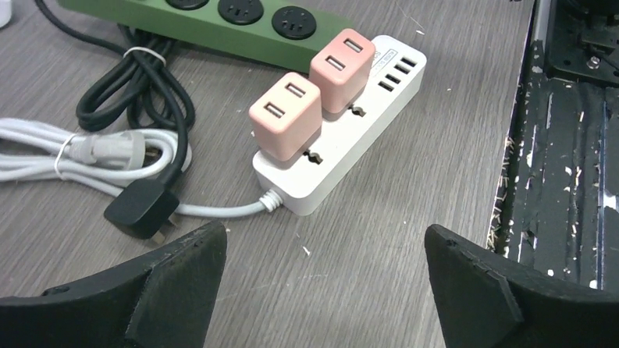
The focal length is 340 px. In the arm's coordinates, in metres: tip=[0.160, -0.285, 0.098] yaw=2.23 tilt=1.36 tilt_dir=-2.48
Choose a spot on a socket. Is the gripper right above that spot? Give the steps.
Socket: at (336, 136)
Going straight down, the gripper lands at: (330, 276)
Offset right in the picture ≈ 0.005 m
Offset up in the picture ≈ 0.086 m
Picture right, in the arm's axes = (cos(yaw), sin(yaw)) = (cos(2.23), sin(2.23)) = (-0.612, 0.790)
Picture up, in the arm's axes = (-sin(yaw), cos(yaw)) = (-0.790, -0.612)
Move = offset right × picture right + offset up × picture up = 0.005 × (-0.612, 0.790) + 0.086 × (-0.790, -0.612) = (-0.071, -0.049) m
Target = tip + move = (0.160, -0.285) + (-0.071, -0.049) = (0.089, -0.334) m
Distance to move = √((-0.071)² + (-0.049)²) = 0.086 m
Lined up (within 0.02 m)? 0.086 ≥ 0.02, so no
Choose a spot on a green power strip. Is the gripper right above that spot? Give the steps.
Green power strip: at (211, 23)
Going straight down, the gripper lands at: (330, 276)
Offset right in the picture ≈ -0.094 m
Offset up in the picture ≈ 0.188 m
Picture right, in the arm's axes = (cos(yaw), sin(yaw)) = (cos(2.23), sin(2.23)) = (-0.612, 0.790)
Picture up, in the arm's axes = (-sin(yaw), cos(yaw)) = (-0.790, -0.612)
Move = offset right × picture right + offset up × picture up = -0.094 × (-0.612, 0.790) + 0.188 × (-0.790, -0.612) = (-0.091, -0.189) m
Target = tip + move = (0.160, -0.285) + (-0.091, -0.189) = (0.069, -0.474) m
Distance to move = √((-0.091)² + (-0.189)²) = 0.210 m
Lined up (within 0.02 m)? 0.210 ≥ 0.02, so no
